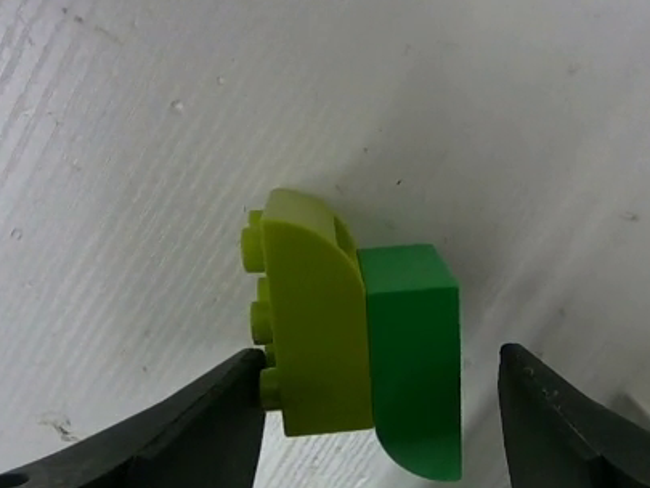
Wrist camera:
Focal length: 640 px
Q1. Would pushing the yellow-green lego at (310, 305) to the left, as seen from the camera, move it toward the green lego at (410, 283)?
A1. No.

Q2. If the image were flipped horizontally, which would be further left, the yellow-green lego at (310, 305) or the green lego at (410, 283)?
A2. The green lego.

